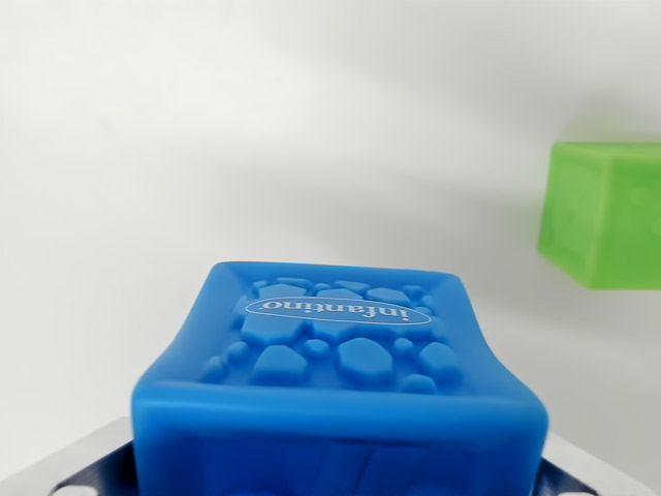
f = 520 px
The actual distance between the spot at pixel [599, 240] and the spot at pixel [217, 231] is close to 170 mm.
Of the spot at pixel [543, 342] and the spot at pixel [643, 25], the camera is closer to the spot at pixel [643, 25].
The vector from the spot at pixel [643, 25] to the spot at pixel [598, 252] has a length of 109 mm.
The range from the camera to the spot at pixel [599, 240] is 206 mm.
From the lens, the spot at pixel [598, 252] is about 207 mm away.
